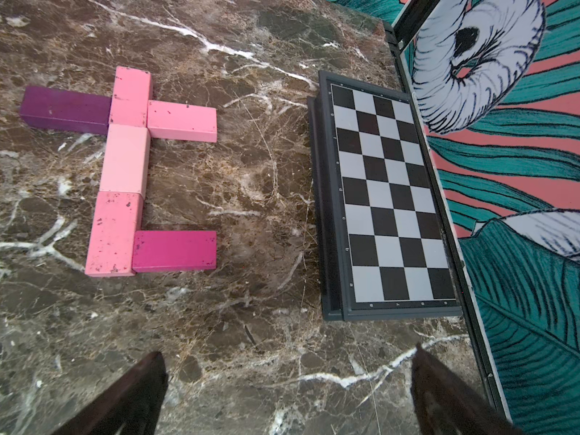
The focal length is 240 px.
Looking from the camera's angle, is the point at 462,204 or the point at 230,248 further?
the point at 462,204

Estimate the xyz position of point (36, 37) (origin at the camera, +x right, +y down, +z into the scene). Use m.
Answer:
(-0.235, -0.155, 0.226)

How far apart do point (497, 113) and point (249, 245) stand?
0.370 metres

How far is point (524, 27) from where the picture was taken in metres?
0.309

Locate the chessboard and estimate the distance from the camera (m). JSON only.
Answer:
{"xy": [386, 189], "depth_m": 0.255}

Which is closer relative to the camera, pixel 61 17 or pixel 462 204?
pixel 61 17

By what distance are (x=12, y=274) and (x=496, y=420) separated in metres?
0.268

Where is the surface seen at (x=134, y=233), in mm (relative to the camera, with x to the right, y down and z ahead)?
(-121, 12, 187)

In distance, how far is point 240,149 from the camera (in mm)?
259

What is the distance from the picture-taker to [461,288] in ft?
1.061

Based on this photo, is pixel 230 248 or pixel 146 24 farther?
pixel 146 24

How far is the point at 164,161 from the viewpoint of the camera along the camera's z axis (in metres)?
0.227

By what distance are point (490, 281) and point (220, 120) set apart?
403 millimetres

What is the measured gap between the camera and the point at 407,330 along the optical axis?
0.252m

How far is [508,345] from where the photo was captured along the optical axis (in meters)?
0.320

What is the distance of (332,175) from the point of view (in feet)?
0.776

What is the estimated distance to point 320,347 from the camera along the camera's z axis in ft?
0.716

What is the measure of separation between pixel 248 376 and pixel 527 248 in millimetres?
353
